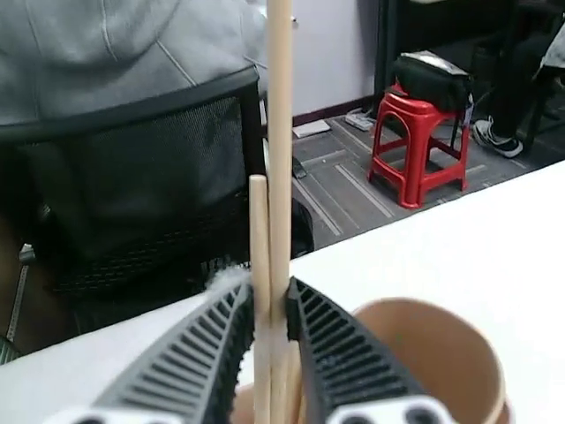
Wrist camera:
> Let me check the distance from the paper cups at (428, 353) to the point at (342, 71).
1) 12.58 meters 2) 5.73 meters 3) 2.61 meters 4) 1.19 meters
3
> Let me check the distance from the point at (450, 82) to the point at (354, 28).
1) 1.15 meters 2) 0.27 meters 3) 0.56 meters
1
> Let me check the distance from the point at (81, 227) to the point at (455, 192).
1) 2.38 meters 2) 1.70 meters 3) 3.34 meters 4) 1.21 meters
2
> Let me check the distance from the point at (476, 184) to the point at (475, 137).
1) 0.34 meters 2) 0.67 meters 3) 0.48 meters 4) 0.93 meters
3
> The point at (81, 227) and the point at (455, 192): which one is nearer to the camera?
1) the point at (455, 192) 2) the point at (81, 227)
2
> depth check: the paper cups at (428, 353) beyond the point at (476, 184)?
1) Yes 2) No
2
